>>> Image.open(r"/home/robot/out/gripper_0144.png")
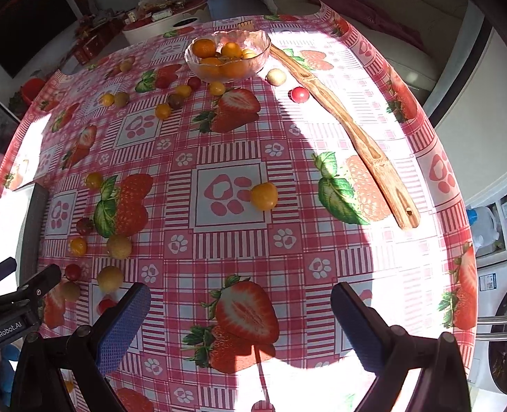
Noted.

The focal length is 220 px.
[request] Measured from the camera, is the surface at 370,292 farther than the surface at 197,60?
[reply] No
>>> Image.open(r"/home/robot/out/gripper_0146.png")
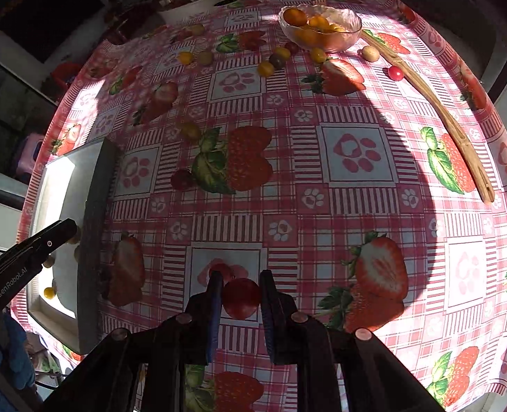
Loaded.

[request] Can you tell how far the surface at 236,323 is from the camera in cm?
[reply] 16.3
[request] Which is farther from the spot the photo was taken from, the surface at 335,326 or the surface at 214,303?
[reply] surface at 335,326
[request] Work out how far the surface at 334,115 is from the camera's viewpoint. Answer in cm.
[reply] 20.4
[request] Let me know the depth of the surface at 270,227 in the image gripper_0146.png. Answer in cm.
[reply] 18.3
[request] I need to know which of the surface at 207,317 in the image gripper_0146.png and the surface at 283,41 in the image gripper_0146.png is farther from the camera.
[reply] surface at 283,41 in the image gripper_0146.png
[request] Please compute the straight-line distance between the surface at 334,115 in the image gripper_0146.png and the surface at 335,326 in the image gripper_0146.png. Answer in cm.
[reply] 20.4
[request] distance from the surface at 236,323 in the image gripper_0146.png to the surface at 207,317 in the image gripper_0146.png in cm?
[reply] 10.9
